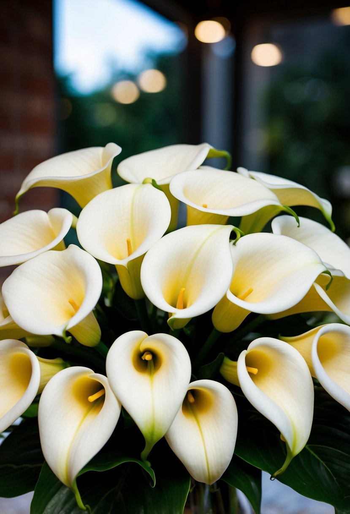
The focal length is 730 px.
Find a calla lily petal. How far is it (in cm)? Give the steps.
Position in the image: (279, 389)
Edges: (259, 338), (302, 449)
Size in the image = √((302 − 259)² + (449 − 338)²) = 119 px
Physical size ≈ 11.0 cm
Depth = focal length × physical size ÷ size in the image = 730 × 11.0 ÷ 119 = 67.5 cm
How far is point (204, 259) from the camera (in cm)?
70.2
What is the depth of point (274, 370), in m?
0.702
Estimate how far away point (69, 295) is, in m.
0.728
